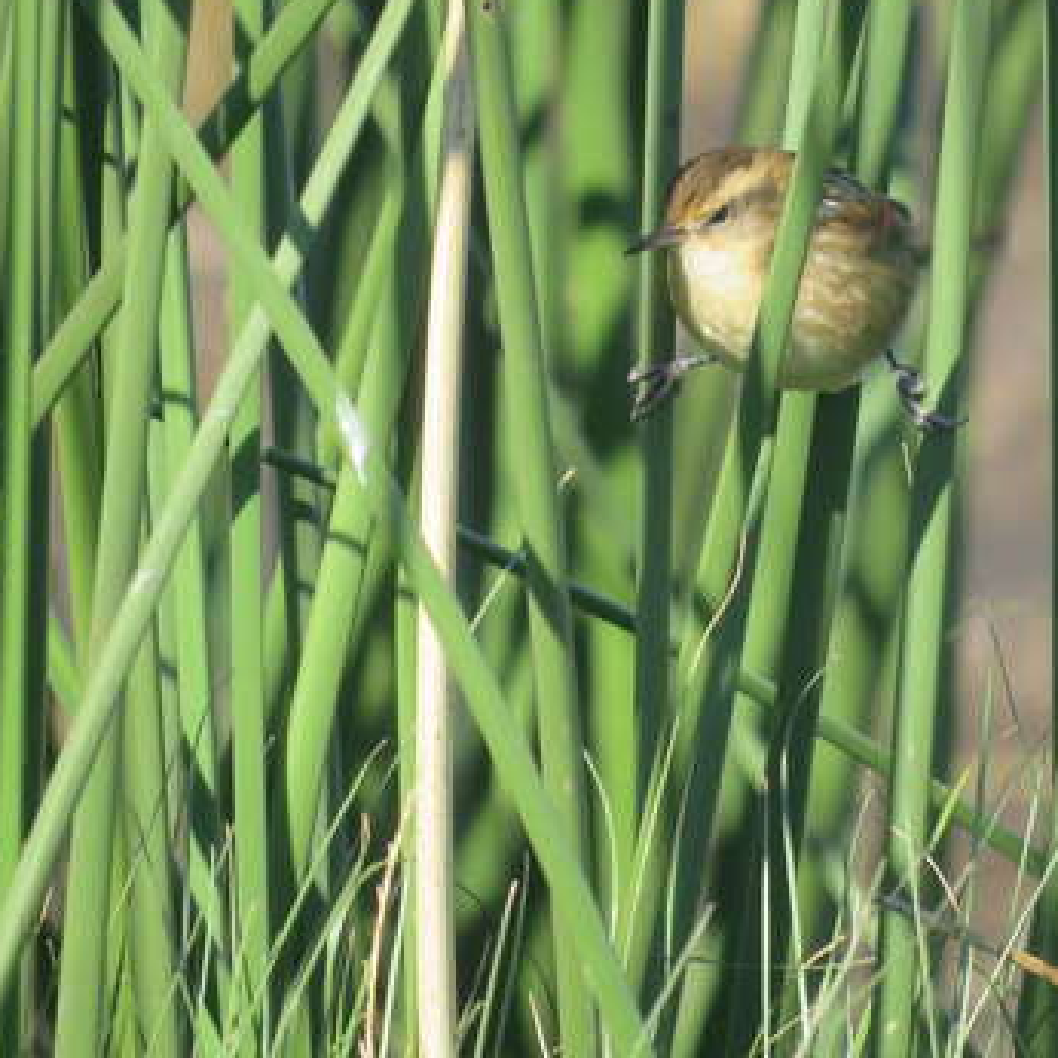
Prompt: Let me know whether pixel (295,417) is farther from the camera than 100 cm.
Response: no

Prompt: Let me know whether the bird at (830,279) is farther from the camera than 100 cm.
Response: no

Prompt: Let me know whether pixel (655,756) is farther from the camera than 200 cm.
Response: no

